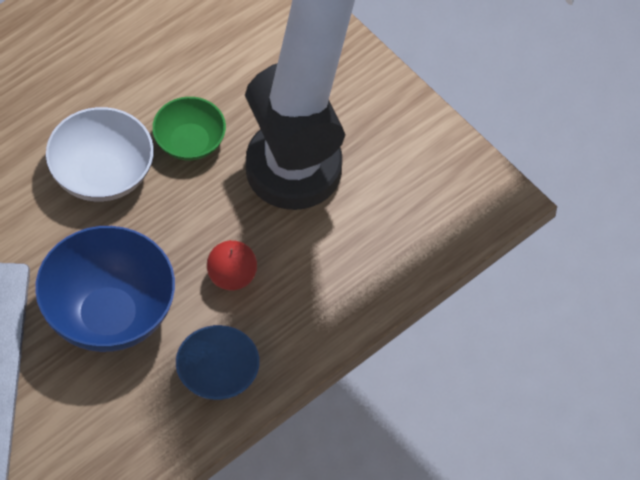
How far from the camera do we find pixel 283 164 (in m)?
3.239

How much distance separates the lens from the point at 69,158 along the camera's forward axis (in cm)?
335.8

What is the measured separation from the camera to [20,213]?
10.903ft

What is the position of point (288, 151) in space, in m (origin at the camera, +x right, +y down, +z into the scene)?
(-0.040, -0.111, 3.218)

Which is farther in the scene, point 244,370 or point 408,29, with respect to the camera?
point 408,29

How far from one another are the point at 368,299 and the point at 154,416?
0.317 metres

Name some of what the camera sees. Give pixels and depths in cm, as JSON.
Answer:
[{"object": "bowl", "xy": [105, 288], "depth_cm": 326.2}]

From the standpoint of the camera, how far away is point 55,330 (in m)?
3.159

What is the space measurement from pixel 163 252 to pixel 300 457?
87.8 cm

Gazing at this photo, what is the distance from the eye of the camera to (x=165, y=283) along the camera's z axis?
322.5 centimetres

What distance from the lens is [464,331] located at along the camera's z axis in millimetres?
4136

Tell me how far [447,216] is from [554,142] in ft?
3.391

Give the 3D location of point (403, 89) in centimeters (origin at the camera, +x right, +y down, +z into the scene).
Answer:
(11.2, -20.2, 343.6)

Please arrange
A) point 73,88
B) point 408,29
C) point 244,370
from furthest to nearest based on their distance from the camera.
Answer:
point 408,29 → point 73,88 → point 244,370

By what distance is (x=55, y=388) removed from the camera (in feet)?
10.467

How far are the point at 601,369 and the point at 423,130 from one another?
0.847 m

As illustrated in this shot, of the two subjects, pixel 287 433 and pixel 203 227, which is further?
pixel 287 433

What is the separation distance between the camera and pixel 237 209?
10.933 feet
